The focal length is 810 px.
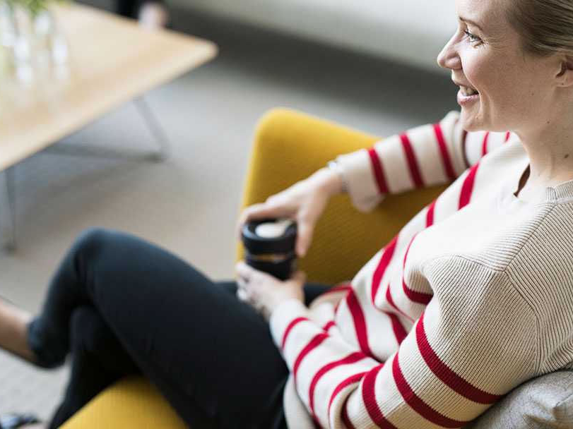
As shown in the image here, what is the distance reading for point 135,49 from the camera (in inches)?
87.3

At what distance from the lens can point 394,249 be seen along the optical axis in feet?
3.39

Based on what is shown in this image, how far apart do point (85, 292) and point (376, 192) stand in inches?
18.0

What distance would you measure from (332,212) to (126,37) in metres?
1.22

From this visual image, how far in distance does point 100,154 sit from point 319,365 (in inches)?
61.1

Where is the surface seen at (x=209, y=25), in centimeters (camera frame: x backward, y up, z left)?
(-318, 75, 30)

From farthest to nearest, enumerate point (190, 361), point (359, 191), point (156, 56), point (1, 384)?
point (156, 56), point (1, 384), point (359, 191), point (190, 361)

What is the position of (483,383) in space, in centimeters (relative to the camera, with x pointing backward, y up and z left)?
(-79, -17, -19)

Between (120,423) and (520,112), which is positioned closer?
(520,112)

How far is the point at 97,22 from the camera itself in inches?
92.8

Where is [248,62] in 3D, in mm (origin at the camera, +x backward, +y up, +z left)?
(-2945, 556, 139)

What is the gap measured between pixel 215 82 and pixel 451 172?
1.75 m

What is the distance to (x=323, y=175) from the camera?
3.97ft

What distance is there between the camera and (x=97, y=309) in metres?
1.16

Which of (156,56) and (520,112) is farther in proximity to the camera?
(156,56)

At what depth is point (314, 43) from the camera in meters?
3.09

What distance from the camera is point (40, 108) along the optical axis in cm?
197

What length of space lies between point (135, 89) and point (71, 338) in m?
0.98

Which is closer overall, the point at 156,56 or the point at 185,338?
the point at 185,338

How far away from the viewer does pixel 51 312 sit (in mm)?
1270

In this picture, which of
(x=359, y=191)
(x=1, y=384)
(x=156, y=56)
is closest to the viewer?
(x=359, y=191)

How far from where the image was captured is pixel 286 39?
3.13 meters

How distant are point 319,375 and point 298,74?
205cm
